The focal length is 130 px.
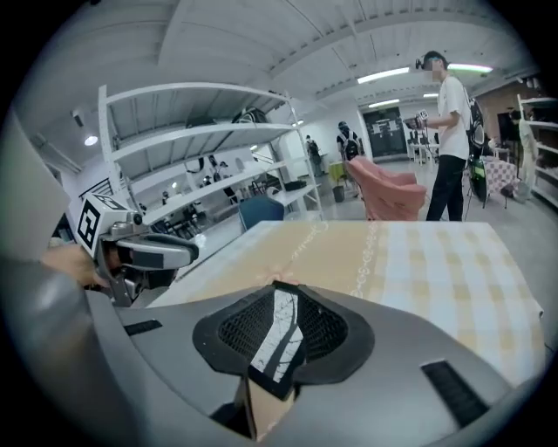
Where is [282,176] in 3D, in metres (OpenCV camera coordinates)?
(-0.001, -0.778, 2.214)

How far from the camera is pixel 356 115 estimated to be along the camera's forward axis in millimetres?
3497

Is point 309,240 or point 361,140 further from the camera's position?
point 361,140

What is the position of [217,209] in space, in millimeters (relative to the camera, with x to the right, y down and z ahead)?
(-1102, -209, 2068)

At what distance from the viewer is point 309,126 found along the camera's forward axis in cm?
443.5

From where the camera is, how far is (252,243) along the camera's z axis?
45.2cm

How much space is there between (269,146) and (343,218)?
1.661 metres

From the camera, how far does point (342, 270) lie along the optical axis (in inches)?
9.04

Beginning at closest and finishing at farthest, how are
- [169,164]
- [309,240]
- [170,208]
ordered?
[309,240] < [170,208] < [169,164]

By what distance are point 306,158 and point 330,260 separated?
170.8cm

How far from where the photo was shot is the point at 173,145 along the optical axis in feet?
2.309

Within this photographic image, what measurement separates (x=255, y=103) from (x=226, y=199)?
60.13 inches

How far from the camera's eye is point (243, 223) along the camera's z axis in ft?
3.328

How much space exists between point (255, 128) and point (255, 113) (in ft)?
0.704

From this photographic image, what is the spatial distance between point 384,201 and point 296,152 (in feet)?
14.969

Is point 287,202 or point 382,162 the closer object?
point 287,202

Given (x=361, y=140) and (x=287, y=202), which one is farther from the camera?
(x=361, y=140)

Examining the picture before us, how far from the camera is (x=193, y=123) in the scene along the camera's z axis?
0.867 meters

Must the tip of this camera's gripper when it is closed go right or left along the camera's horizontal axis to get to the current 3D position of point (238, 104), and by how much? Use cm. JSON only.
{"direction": "left", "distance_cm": 48.9}

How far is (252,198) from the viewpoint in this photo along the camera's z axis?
3.660ft

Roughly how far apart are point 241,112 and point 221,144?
0.397 m

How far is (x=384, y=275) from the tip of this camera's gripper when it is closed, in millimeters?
199

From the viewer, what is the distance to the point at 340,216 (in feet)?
6.690

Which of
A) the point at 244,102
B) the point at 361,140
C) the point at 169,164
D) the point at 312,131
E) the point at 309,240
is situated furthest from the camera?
the point at 312,131

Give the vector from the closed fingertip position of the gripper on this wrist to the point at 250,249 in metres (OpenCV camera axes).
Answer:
(-0.099, 0.038, 0.310)

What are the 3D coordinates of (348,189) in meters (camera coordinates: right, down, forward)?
(1.596, -0.773, 2.973)

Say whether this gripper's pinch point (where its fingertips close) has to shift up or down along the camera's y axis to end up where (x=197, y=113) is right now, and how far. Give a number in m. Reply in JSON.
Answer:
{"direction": "up", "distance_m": 1.163}
